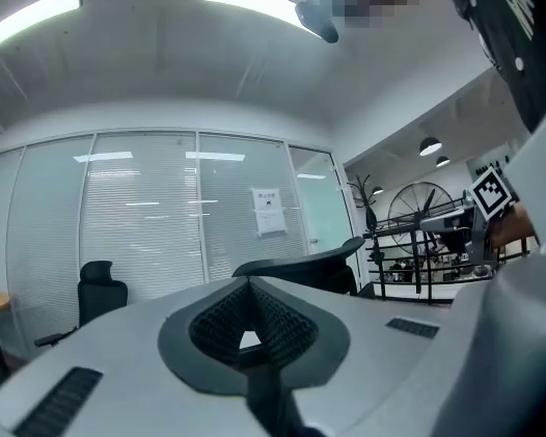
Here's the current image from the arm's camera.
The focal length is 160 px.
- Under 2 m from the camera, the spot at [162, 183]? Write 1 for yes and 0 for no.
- 1
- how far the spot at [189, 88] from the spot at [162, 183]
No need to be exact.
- 1.3 m
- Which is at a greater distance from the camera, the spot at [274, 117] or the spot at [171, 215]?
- the spot at [274, 117]
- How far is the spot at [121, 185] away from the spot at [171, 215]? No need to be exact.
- 0.5 m
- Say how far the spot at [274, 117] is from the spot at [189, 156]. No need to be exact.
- 1.2 m
